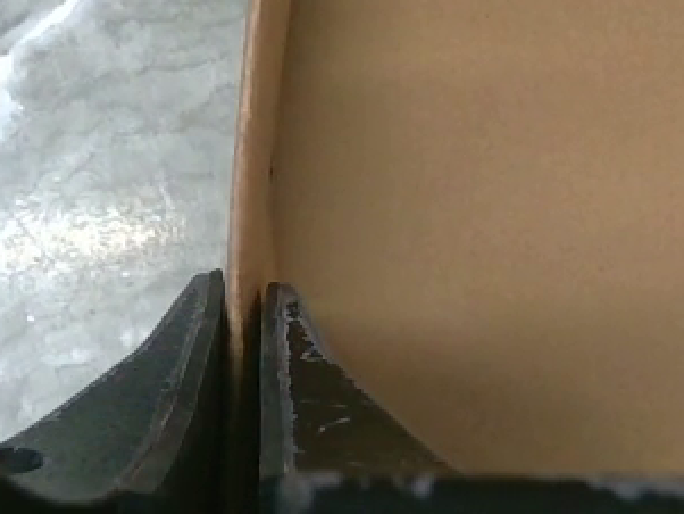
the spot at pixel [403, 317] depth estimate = 191 millimetres
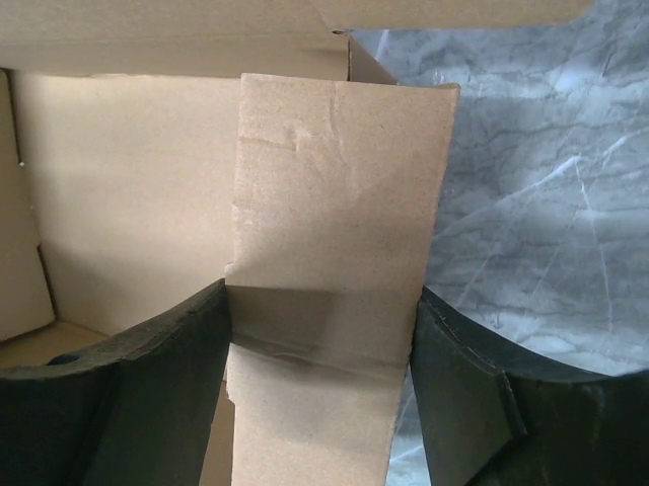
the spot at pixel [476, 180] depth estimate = 157 millimetres
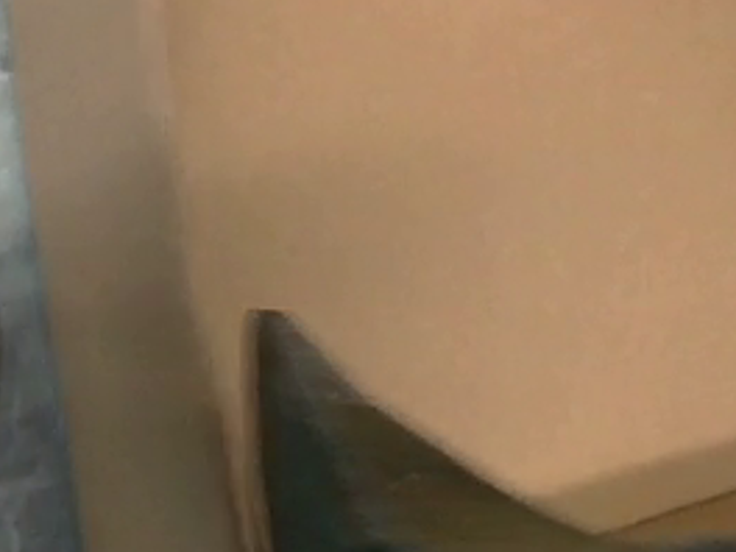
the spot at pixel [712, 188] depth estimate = 270 millimetres
